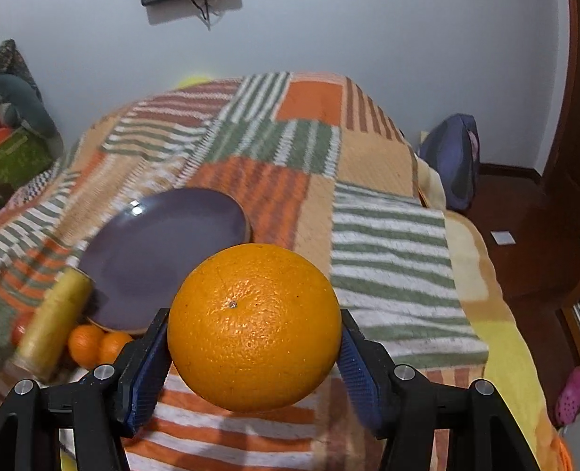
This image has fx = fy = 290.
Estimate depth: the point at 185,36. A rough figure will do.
about 0.96 meters
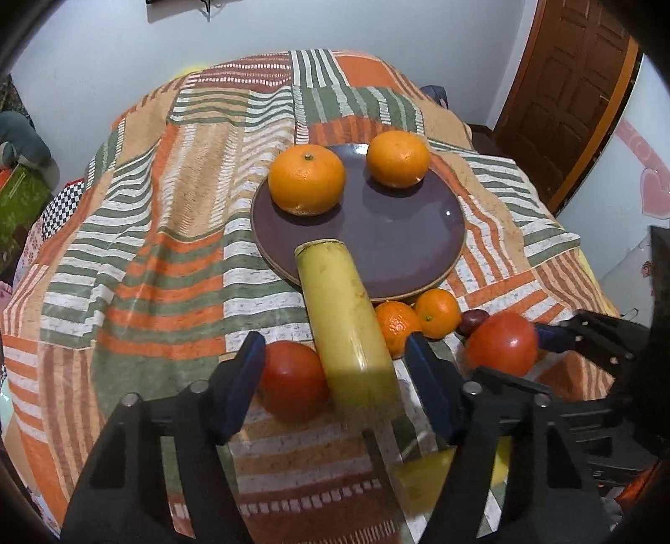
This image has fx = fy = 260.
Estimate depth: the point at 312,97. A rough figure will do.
about 0.34 meters
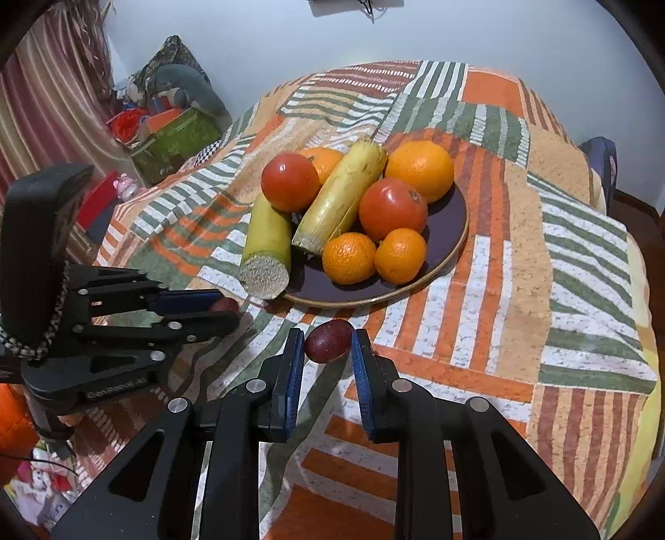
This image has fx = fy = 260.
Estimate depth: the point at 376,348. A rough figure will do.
about 0.14 meters
